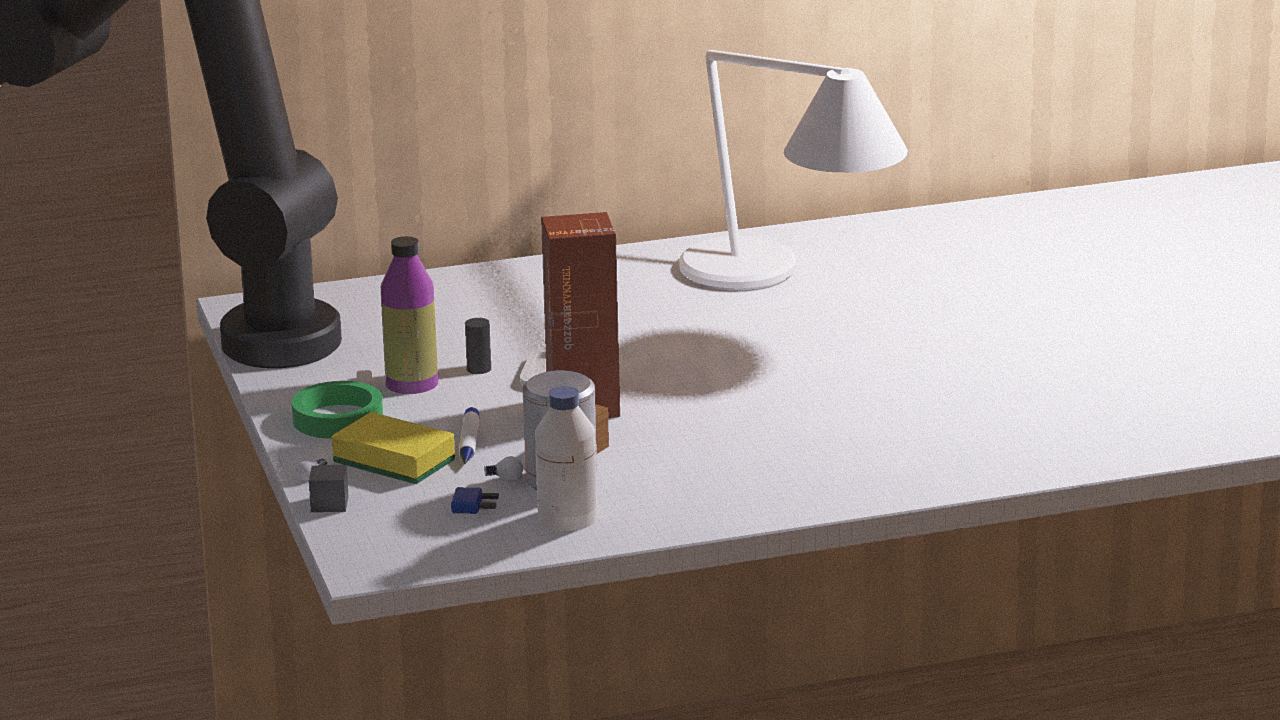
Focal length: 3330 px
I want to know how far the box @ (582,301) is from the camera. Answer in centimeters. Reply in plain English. From the lens, the box @ (582,301) is about 353 centimetres away.
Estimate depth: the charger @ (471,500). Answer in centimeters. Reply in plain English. The distance between the lens and the charger @ (471,500) is 338 centimetres.
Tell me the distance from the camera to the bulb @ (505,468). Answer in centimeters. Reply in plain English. The z-distance from the camera to the bulb @ (505,468) is 344 centimetres.
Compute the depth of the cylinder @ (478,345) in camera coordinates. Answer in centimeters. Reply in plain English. The cylinder @ (478,345) sits 369 centimetres from the camera.
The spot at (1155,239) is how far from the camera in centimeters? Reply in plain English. The spot at (1155,239) is at a depth of 403 centimetres.
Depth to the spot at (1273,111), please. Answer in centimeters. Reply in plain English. The camera is separated from the spot at (1273,111) by 427 centimetres.
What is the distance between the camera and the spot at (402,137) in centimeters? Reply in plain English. Seen from the camera, the spot at (402,137) lies at a depth of 394 centimetres.
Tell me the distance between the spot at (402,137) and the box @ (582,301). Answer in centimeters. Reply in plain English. The spot at (402,137) and the box @ (582,301) are 51 centimetres apart.
